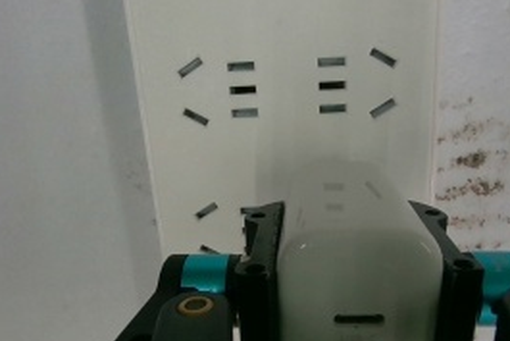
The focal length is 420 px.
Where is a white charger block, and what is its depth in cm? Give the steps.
Position in the image: (358, 255)
Edges: (280, 302), (437, 302)
Size in pixels = 437 - 280 = 157 px
Physical size ~ 2.9 cm
Distance from the camera = focal length * physical size / size in pixels = 420 * 2.9 / 157 = 7.8 cm
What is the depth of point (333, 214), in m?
0.078
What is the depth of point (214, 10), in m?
0.112
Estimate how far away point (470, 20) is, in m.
0.138
